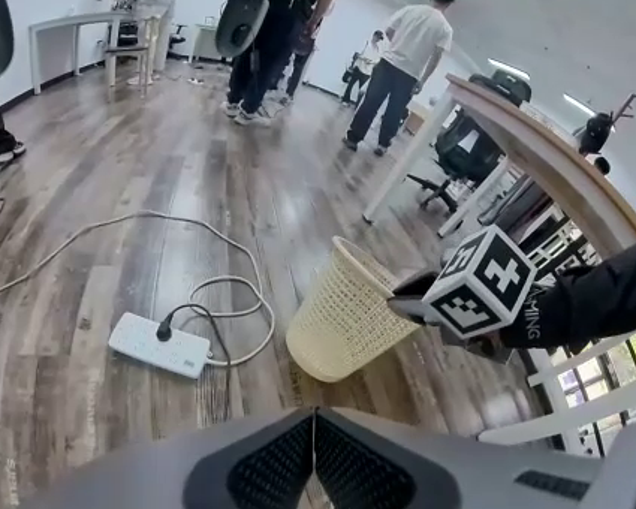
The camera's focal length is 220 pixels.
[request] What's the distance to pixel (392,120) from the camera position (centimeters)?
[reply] 227.4 centimeters.
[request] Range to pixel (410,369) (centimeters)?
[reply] 63.6 centimeters.
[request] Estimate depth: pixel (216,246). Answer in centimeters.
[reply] 68.3 centimeters.
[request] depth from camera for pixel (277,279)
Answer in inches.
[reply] 27.0 inches.
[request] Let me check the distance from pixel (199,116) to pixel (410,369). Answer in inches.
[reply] 76.5 inches.
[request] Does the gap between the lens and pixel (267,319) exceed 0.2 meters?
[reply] Yes.
